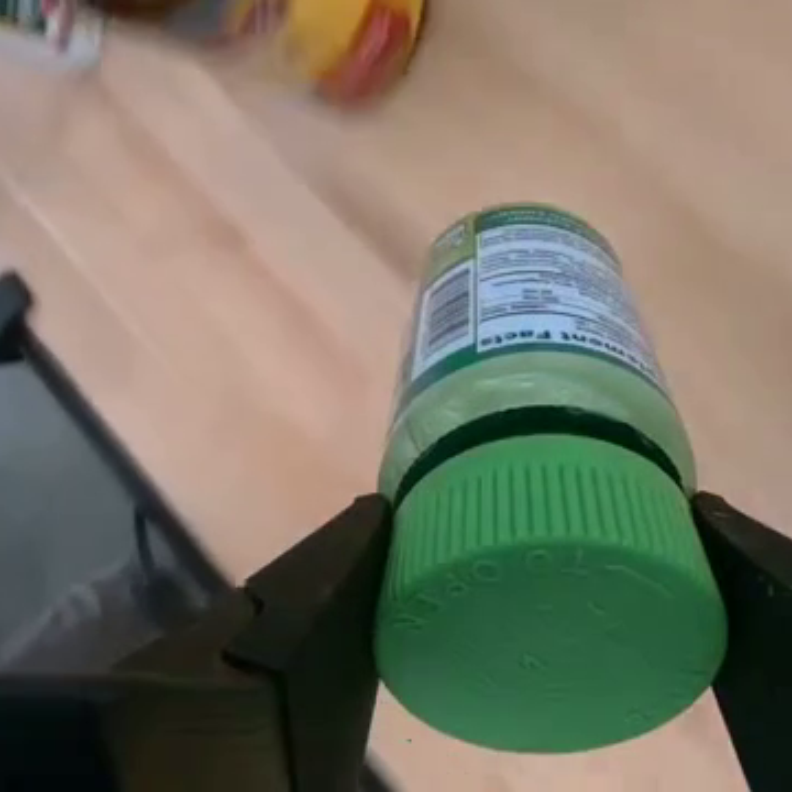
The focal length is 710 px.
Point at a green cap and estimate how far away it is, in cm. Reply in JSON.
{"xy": [553, 634], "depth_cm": 8.4}
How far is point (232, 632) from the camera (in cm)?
6.4
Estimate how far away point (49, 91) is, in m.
0.404
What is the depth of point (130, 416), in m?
0.411
